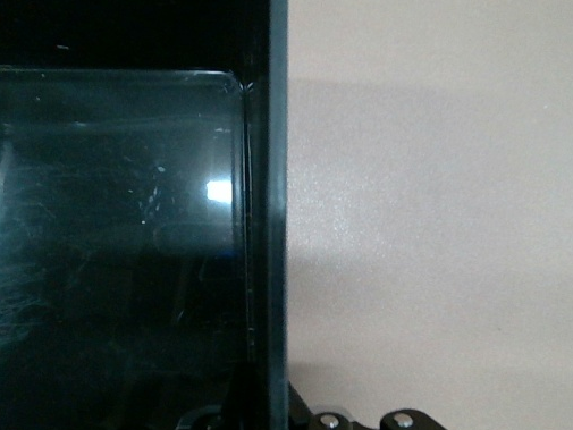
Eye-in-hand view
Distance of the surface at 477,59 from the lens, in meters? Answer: around 0.19 meters
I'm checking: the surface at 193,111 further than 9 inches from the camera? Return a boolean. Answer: false
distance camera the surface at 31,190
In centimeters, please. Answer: around 18 centimeters
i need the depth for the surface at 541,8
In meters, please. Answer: around 0.20 meters
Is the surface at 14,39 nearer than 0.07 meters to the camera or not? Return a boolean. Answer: false
